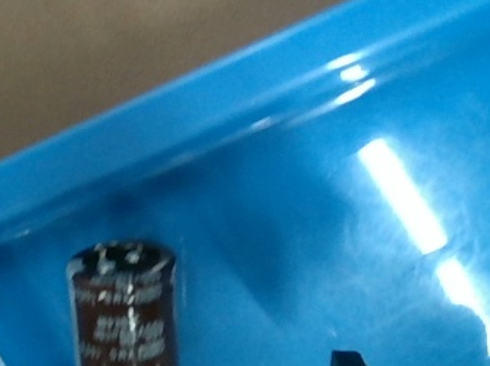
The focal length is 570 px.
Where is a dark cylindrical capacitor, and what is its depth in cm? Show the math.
Location: (121, 278)
Edge pixels: (77, 338), (175, 335)
Span in the image = √((175 - 77)² + (338 - 335)²) = 98 px
True span ≈ 2.6 cm
Depth = focal length × true span / span in the image = 570 × 2.6 / 98 = 15.1 cm
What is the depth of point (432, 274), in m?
0.168
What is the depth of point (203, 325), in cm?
17.6
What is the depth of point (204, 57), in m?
0.158
